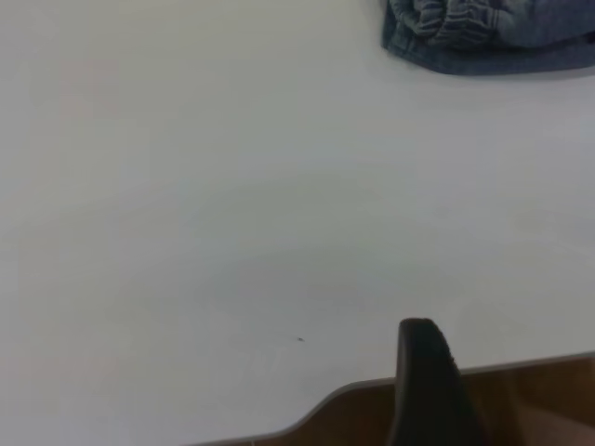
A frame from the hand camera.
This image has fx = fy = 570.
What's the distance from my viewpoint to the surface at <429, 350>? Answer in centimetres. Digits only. 10.9
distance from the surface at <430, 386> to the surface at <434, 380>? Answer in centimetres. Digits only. 0.2
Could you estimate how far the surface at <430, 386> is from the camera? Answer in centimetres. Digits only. 9.7
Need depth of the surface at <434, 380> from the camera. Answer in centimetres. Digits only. 9.8
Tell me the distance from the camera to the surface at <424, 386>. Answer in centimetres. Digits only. 9.6
